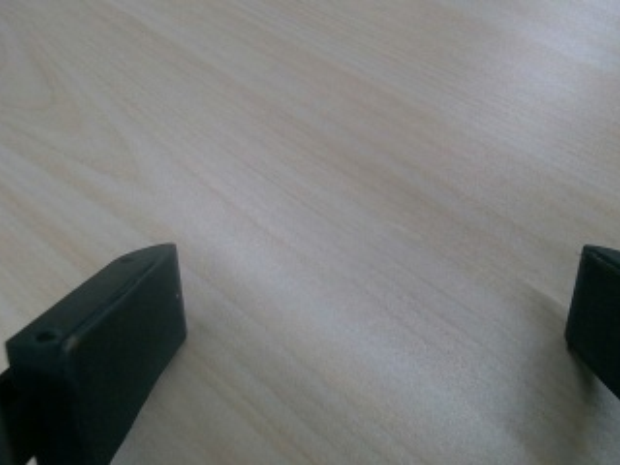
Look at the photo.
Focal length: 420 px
From the surface at <202, 328> to the surface at <310, 322> it is 0.025 m.
From the surface at <256, 41> to the surface at <18, 177> it is 0.087 m.
From the surface at <111, 279> to the surface at <369, 291> it is 0.057 m.
Looking through the camera, the surface at <111, 279> is about 0.071 m away.
The surface at <202, 328> lies at roughly 0.100 m from the camera.
Depth comparison of the surface at <500, 103> and the surface at <256, 41>: the farther is the surface at <256, 41>.
From the camera's viewpoint, the closer of the surface at <369, 291> and the surface at <18, 177> is the surface at <369, 291>.
The camera depth at the surface at <310, 322> is 0.099 m.
